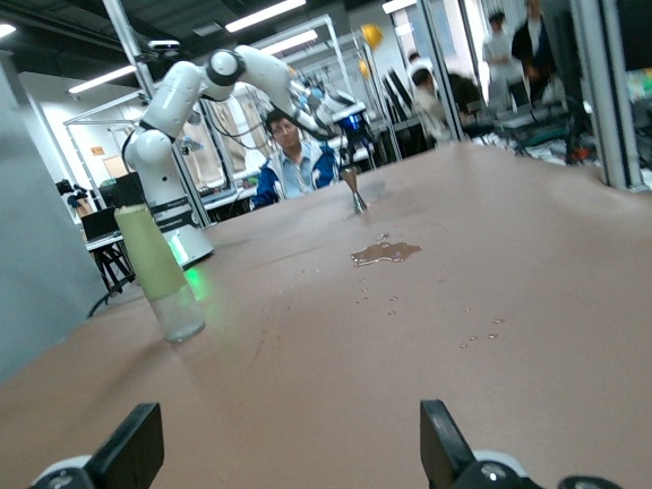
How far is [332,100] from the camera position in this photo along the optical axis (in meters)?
1.227

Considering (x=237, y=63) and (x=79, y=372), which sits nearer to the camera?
(x=79, y=372)

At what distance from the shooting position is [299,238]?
117.2 cm

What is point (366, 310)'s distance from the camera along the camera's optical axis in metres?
0.613

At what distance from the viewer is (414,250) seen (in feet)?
2.557

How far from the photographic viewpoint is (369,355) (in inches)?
19.71

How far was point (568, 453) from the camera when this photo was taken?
0.298 m

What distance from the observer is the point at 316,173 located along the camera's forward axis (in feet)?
8.525

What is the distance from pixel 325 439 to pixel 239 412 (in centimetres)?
12.9

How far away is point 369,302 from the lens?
2.092 ft

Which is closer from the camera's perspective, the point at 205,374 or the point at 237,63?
the point at 205,374

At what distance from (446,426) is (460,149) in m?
1.635

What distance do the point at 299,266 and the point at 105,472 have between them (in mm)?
817

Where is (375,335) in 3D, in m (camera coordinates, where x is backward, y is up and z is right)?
(-0.542, -0.113, 0.061)

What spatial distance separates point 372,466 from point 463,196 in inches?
30.59

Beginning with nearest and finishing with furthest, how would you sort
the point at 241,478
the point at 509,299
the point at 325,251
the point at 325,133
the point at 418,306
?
1. the point at 241,478
2. the point at 509,299
3. the point at 418,306
4. the point at 325,251
5. the point at 325,133

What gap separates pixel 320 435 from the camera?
40.0 cm

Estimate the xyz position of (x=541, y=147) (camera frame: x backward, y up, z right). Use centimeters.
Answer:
(-126.4, 27.9, 62.2)

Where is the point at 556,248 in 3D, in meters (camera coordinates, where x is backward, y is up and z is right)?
(-0.597, -0.005, 0.314)

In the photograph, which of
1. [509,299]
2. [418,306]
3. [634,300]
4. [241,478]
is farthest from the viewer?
[418,306]

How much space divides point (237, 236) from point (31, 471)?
1.064m

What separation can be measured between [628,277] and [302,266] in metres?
0.584

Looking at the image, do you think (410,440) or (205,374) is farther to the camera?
(205,374)
